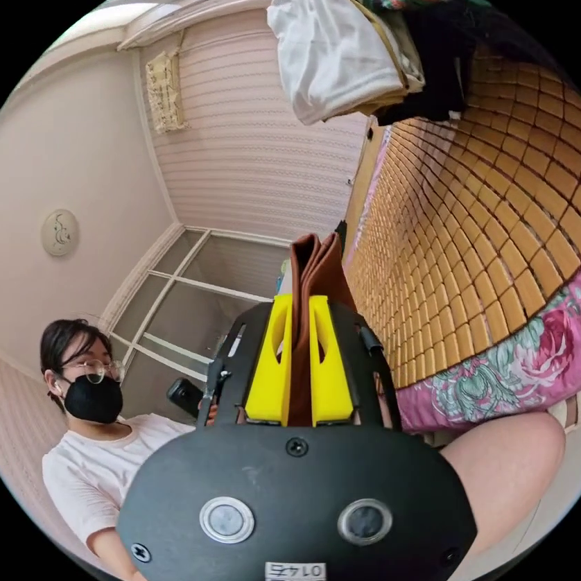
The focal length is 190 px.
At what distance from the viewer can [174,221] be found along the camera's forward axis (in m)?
3.12

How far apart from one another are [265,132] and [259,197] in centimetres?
86.4

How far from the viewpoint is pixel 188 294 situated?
2545mm

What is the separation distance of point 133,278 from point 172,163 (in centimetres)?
177.7

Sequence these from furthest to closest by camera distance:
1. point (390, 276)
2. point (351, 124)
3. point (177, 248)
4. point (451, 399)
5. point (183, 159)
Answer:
point (177, 248) > point (183, 159) > point (351, 124) > point (390, 276) > point (451, 399)

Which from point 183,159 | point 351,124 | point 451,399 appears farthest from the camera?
point 183,159

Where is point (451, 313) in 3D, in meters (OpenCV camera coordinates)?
(0.263, 0.036, 0.248)

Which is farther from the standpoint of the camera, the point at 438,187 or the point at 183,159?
the point at 183,159

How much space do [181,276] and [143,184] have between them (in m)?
1.55

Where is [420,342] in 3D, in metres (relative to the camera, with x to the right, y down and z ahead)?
(0.256, 0.102, 0.322)

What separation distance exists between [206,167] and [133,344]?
2.48 m

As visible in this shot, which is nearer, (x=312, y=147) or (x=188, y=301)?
(x=312, y=147)

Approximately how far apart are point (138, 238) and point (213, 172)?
5.005ft

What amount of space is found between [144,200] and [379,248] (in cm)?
325.2

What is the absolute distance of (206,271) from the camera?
2.79 meters

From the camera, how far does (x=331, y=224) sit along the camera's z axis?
2.45 m

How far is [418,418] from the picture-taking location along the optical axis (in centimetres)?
26.9

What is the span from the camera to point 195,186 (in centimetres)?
245.3

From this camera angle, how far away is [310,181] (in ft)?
6.75

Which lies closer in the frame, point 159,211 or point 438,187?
point 438,187

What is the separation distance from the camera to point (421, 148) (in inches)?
15.58

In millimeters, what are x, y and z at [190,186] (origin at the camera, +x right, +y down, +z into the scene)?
(-1516, -1567, 2471)

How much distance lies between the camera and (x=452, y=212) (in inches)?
10.74
